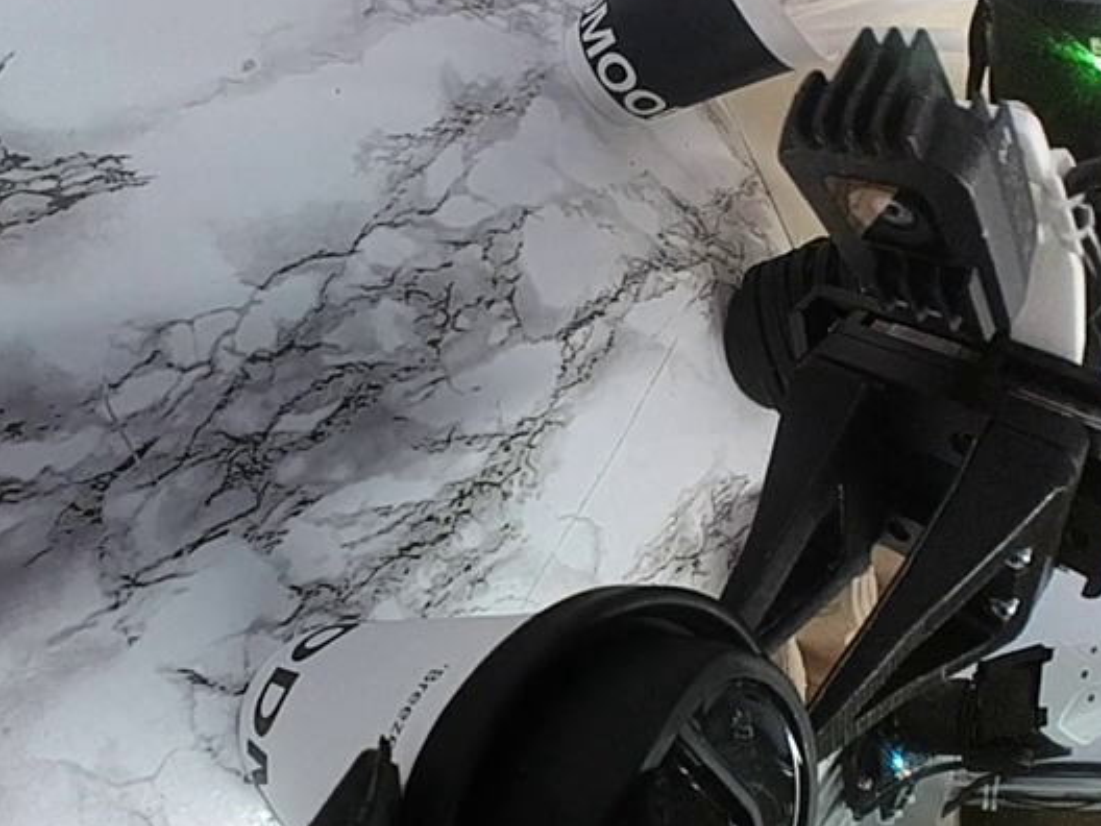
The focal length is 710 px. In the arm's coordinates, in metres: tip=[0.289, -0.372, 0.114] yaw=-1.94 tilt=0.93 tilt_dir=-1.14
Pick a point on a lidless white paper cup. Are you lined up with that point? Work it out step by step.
Lidless white paper cup: at (343, 670)
Where the gripper would land, going straight down: (514, 781)
Error right in the image ≈ 0.007 m, ignoring height (the point only appears left of the landing spot because of the viewpoint)
Error up in the image ≈ 0.008 m
Image right, in the arm's axes = (cos(yaw), sin(yaw)) = (cos(-1.94), sin(-1.94)) = (-0.361, -0.933)
Image up, in the arm's axes = (-sin(yaw), cos(yaw)) = (0.933, -0.361)
Move = error right × image right + error up × image up = 0.007 × (-0.361, -0.933) + 0.008 × (0.933, -0.361) = (0.005, -0.009) m
New position = tip + move = (0.289, -0.372) + (0.005, -0.009) = (0.294, -0.381) m
Length of the move = √(0.005² + (-0.009)²) = 0.010 m
Lined up (within 0.02 m)? 0.010 < 0.02, so yes
